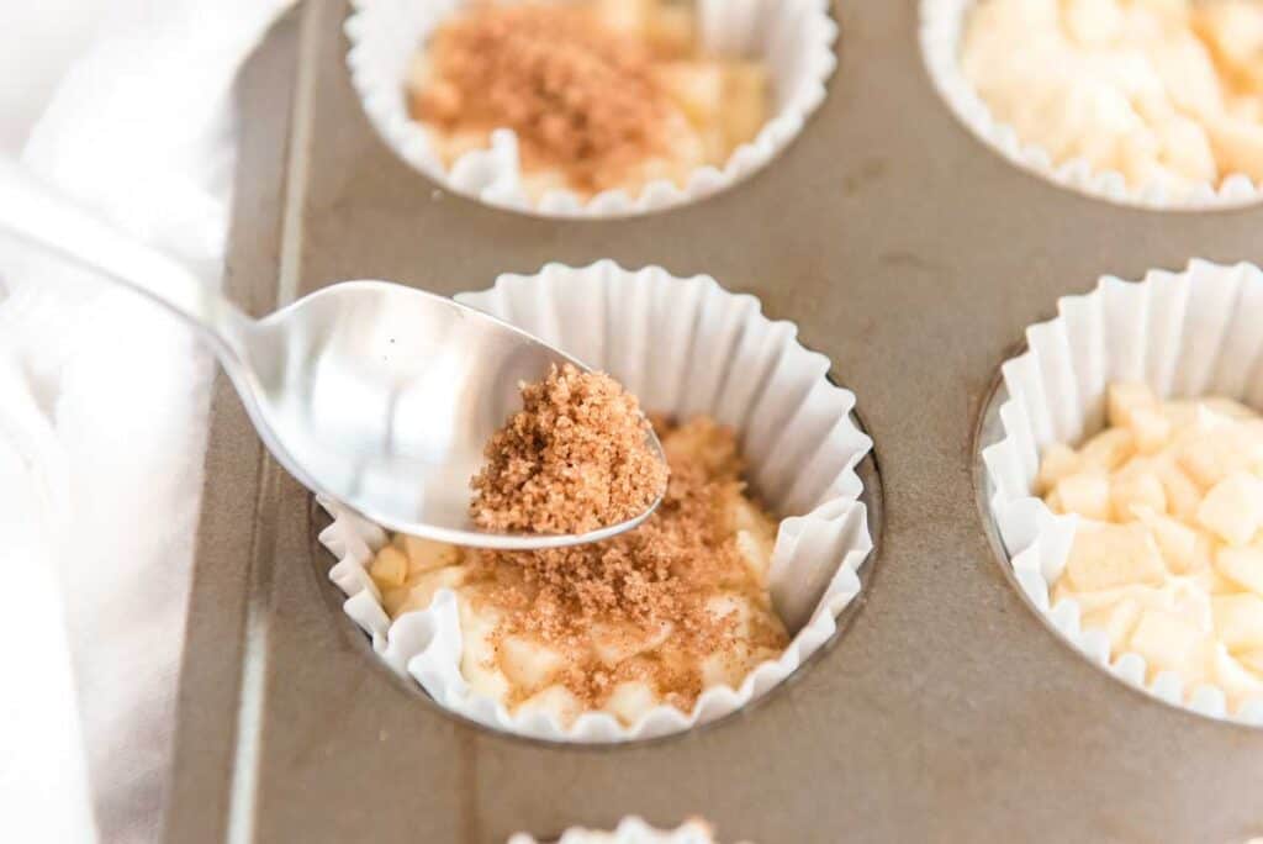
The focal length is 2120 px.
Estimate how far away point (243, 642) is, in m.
0.253
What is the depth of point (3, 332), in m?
0.280
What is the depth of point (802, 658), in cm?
25.3
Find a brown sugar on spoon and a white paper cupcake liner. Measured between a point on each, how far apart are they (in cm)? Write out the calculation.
Brown sugar on spoon: pixel (569, 460), depth: about 25.4 cm
White paper cupcake liner: pixel (680, 381), depth: about 29.0 cm
Offset in the image plane: about 1.7 cm
Depth offset = 29.0 - 25.4 = 3.6 cm
Straight-line distance = sqrt(offset in the image plane^2 + depth offset^2) = sqrt(1.7^2 + 3.6^2) = 4.0 cm
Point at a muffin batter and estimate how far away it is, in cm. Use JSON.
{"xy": [613, 599], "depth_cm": 25.9}
